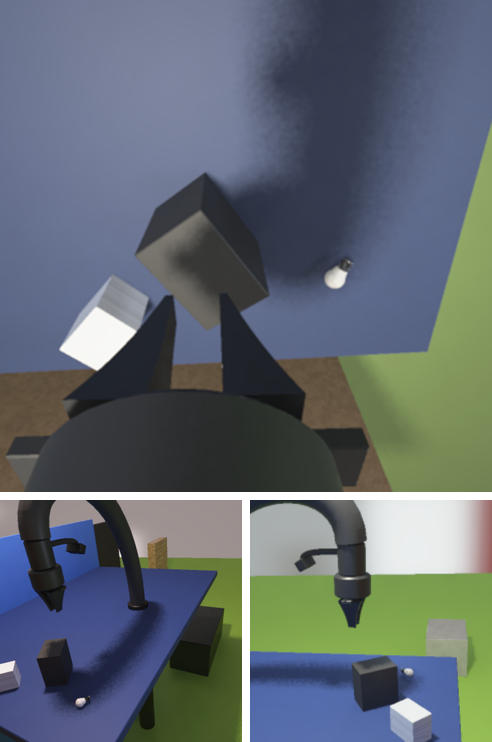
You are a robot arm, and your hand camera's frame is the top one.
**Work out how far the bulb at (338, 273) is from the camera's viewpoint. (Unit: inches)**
14.0 in

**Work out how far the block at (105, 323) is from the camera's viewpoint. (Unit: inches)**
12.4 in

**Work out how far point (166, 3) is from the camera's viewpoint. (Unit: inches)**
9.9 in

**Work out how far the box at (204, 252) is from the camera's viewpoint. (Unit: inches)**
9.6 in

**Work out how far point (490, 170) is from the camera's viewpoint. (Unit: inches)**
45.1 in

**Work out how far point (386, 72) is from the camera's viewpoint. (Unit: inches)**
11.3 in

